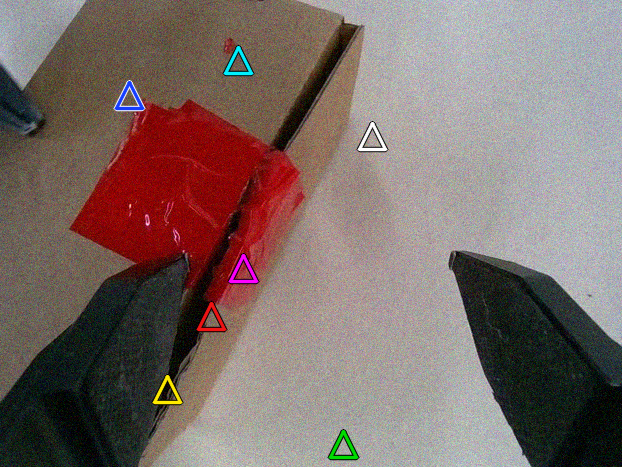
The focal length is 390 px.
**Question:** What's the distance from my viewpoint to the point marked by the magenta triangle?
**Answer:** 10.4 cm

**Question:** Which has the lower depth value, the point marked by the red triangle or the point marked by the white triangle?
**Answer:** the point marked by the red triangle

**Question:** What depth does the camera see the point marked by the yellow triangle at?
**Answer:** 10.0 cm

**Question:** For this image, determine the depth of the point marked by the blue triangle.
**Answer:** 11.8 cm

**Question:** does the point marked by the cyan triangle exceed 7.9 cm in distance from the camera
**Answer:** yes

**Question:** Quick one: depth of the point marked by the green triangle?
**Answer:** 14.3 cm

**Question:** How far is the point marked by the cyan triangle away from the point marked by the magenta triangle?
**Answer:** 6.5 cm

